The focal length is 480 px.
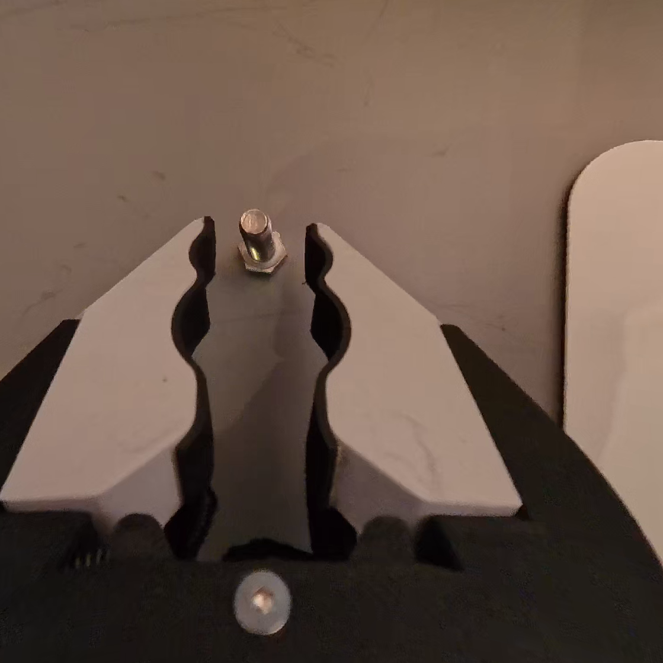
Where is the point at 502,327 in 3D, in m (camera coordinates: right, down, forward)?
(0.056, -0.004, 0.177)

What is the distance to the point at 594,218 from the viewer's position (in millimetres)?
179

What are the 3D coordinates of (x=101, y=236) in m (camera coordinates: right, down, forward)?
(-0.089, -0.038, 0.169)

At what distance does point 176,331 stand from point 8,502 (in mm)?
39

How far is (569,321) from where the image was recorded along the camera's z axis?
0.572 ft

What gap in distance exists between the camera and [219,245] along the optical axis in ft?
0.56

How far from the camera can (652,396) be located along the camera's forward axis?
174mm

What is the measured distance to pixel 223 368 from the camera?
6.60 inches

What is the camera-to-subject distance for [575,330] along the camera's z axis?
0.17m

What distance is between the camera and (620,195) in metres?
0.18

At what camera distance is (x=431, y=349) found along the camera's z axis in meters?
0.09

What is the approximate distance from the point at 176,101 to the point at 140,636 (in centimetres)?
18.3

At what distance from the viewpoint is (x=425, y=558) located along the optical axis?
7.2 cm

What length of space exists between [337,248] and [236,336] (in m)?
0.07

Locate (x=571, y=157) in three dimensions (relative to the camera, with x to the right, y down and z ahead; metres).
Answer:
(0.086, -0.067, 0.185)
